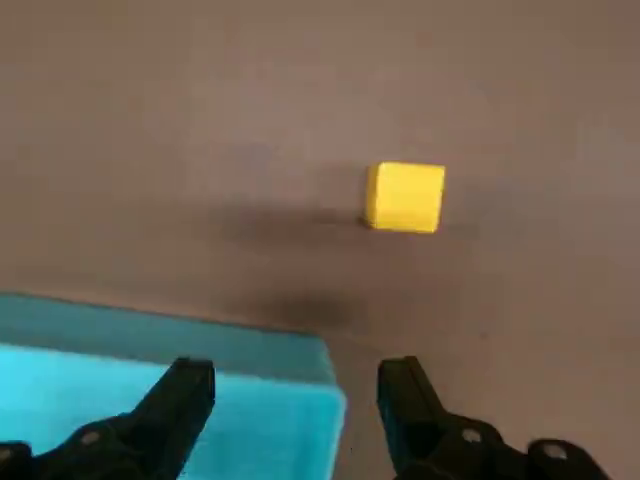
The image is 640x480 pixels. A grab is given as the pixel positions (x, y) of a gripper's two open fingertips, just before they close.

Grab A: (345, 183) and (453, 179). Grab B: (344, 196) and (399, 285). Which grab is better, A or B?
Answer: A

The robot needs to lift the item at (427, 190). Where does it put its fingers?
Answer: [[353, 190], [443, 208]]

